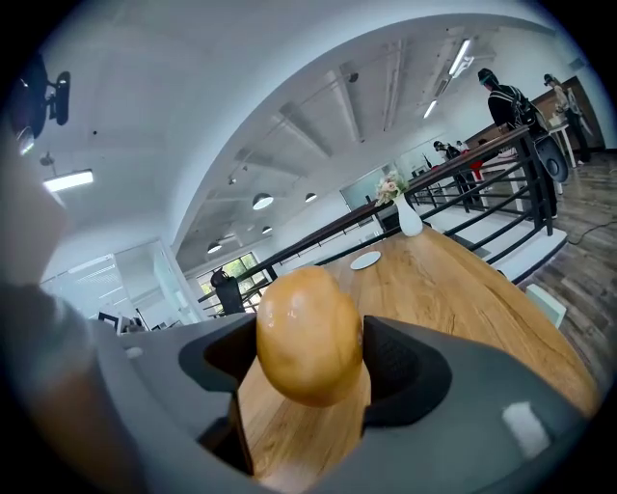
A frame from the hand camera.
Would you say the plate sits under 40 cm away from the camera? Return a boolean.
false
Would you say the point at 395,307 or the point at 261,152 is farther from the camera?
point at 261,152
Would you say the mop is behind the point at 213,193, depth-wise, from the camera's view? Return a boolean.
can't see any mop
